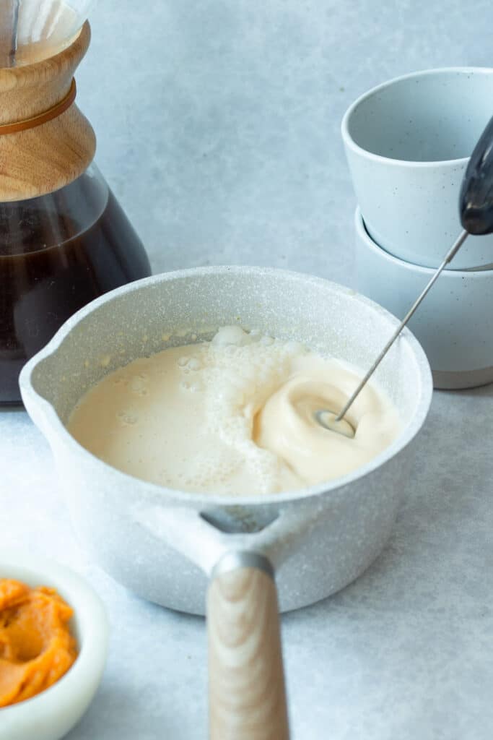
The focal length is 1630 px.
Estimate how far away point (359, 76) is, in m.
0.859
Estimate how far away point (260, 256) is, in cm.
87.4
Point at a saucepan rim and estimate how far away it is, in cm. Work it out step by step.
Pixel: (223, 498)
Endpoints: (22, 392), (430, 401)
Size in pixels = √((430 - 22)² + (401 - 392)²) = 408 px
Physical size ≈ 15.9 cm
Distance from the camera = focal length × physical size / size in pixels = 1630 × 15.9 / 408 = 63.5 cm
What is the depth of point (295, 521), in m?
0.590
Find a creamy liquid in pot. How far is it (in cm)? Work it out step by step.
Pixel: (232, 418)
Endpoints: (70, 418), (398, 420)
Size in pixels = √((398 - 70)² + (420 - 418)²) = 328 px
Physical size ≈ 13.9 cm
Distance from the camera = focal length × physical size / size in pixels = 1630 × 13.9 / 328 = 69.1 cm
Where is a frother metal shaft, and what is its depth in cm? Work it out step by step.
Pixel: (405, 321)
Endpoints: (337, 420), (465, 231)
Size in pixels = √((465 - 337)² + (420 - 231)²) = 228 px
Physical size ≈ 9.6 cm
Distance from the camera = focal length × physical size / size in pixels = 1630 × 9.6 / 228 = 68.6 cm
